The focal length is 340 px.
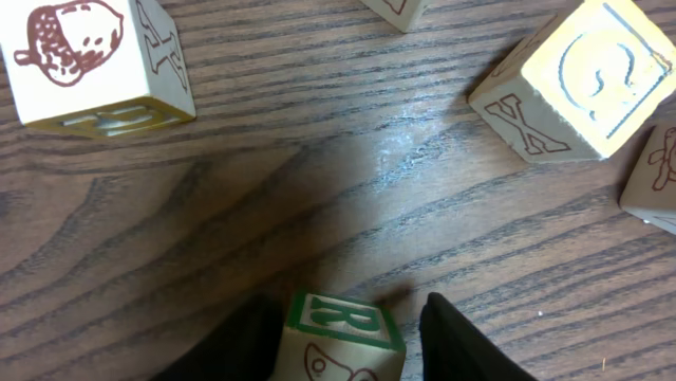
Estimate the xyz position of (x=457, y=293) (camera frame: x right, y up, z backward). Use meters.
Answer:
(0.038, -0.033, -0.109)

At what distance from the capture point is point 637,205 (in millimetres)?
103

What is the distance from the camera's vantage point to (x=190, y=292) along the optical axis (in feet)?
0.350

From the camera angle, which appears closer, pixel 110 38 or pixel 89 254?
pixel 110 38

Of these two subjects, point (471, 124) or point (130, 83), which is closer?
point (130, 83)

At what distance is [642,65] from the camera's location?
0.254ft

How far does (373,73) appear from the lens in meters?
0.106

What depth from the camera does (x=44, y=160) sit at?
4.11 inches

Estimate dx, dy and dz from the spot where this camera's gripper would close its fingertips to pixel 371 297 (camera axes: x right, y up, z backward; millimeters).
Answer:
(11, 0, -13)

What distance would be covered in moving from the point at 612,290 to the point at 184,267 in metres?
0.137

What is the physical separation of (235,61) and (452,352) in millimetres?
98

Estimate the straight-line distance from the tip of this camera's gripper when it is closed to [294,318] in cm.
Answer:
1.5

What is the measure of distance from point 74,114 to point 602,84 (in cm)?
12.0

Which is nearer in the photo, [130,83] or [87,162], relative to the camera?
[130,83]

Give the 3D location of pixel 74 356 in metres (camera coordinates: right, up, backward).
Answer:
(-0.083, -0.051, -0.106)

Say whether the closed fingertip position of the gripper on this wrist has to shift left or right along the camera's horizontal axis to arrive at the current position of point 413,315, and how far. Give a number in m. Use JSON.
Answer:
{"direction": "right", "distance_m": 0.025}

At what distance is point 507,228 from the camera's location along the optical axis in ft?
0.357

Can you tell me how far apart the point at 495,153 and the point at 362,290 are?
0.197 feet

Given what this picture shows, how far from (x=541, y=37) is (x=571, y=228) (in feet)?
0.202

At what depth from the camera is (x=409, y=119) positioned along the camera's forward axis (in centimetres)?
10.7

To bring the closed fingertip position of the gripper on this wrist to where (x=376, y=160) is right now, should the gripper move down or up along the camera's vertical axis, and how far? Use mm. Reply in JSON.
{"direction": "up", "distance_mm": 43}

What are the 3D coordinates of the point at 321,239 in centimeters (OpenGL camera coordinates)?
(-0.5, -1.5, -10.7)

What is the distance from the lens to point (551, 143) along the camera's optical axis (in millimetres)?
89

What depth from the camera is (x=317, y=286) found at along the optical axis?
0.108 m

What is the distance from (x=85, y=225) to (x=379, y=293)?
94mm
